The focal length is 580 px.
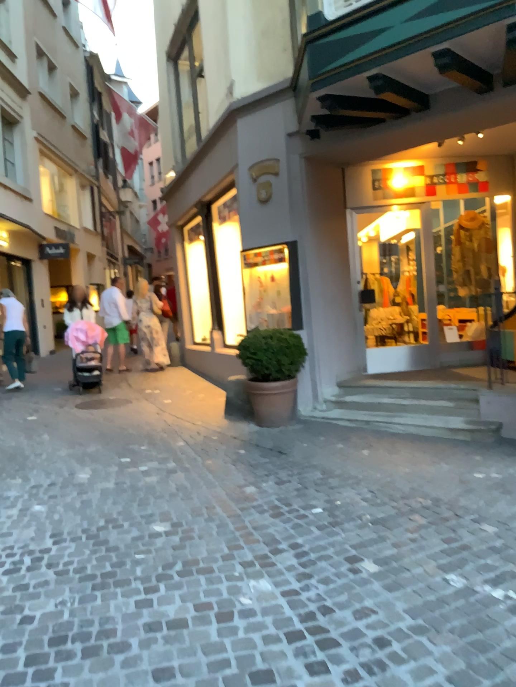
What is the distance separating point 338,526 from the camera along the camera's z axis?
329cm

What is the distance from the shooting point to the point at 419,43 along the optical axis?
4211 mm

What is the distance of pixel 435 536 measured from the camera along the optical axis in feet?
10.2

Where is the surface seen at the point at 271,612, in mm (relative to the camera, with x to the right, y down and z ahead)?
(62, 1170, 2439)

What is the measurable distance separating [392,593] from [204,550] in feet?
3.35

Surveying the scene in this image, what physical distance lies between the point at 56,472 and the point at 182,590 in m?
2.26

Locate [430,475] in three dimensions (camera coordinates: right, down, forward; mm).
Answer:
(1235, 993, 4109)

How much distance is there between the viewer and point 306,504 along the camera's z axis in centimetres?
365

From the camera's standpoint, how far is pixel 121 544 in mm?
3174

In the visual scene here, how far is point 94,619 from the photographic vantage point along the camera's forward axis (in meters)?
2.45

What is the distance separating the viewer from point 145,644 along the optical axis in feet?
7.40

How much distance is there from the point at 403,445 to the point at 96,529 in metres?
2.73

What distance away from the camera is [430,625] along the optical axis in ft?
7.50

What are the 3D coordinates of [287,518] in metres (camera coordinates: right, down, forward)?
(0.18, 1.09, 3.45)

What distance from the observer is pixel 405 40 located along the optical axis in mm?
4250
